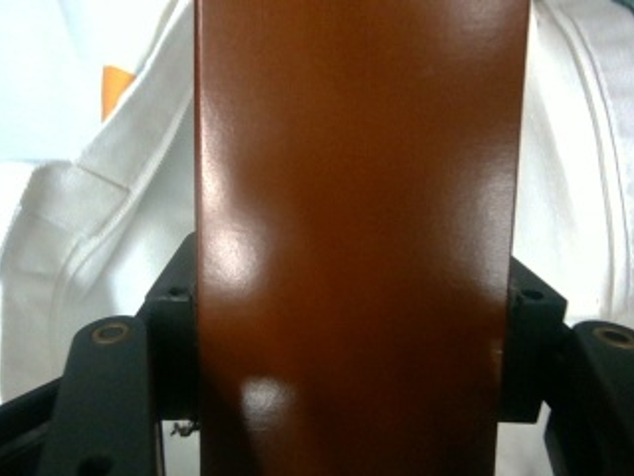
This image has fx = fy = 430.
1. Estimate depth: the brown box at (361, 229). Give it in centimetres. If something is missing from the image, reply "not visible".
7 centimeters.
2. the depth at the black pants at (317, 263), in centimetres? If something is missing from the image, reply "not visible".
not visible
